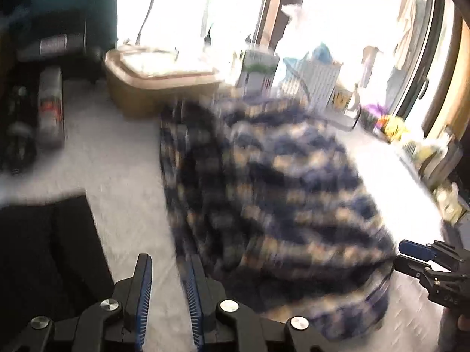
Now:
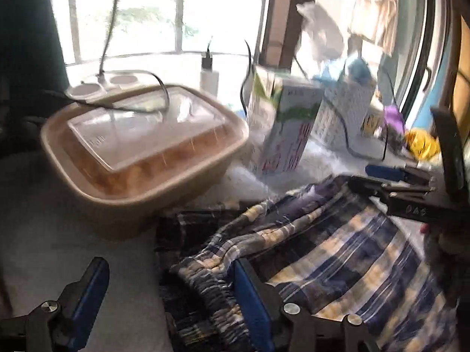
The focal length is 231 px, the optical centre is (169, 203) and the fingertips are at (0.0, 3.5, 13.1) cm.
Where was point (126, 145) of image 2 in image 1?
[152, 68]
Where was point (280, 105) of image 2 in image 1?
[244, 62]
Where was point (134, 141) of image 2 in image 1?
[157, 67]
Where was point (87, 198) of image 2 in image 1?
[128, 83]
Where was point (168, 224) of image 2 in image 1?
[170, 107]
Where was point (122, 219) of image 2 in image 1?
[145, 101]
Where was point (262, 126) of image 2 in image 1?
[235, 75]
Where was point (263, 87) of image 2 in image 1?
[236, 52]
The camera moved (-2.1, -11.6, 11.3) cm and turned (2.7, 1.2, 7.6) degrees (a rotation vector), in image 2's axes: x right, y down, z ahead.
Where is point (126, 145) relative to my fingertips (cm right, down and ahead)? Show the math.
Match in image 1: (152, 68)
Lens distortion: too large to triangulate
Depth by eye ~ 15.1 cm
Right of the camera = (x - centre x) * depth / focal length = (126 - 169) * 15.1 / 231 = -2.8 cm
Down from the camera = (y - centre y) * depth / focal length = (145 - 203) * 15.1 / 231 = -3.8 cm
From the fingertips = (right, down, depth) - fingertips = (-2.8, -3.8, 15.1) - (0.0, 3.5, 13.1) = (-2.8, -7.3, 2.0) cm
If I closed now, would that point be between the fingertips? no
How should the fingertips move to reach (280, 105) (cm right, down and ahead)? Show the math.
Match in image 1: (244, 62)
Lens distortion: noticeable, but triangulation still works here
With the camera's turn undone = (244, 62) rotated by (-2.7, -1.2, -7.6) degrees = (219, 69)
Disparity in x = 219 - 280 = -61 px
Pixels from centre = 219 - 169 = 50 px
Depth = (focal length * move right - pixels from centre * move ahead) / disparity = (231 * (-2.1) - 50 * 11.3) / (-61) = (-485.1 - 565) / (-61) = -1050.1 / (-61) = 17.2 cm
Right of the camera ~ 9.7 cm
Down from the camera ~ -8.6 cm
From the fingertips = (right, down, depth) - fingertips = (9.7, -8.6, 17.2) - (0.0, 3.5, 13.1) = (9.7, -12.1, 4.1) cm
If I closed now, would that point be between the fingertips? no
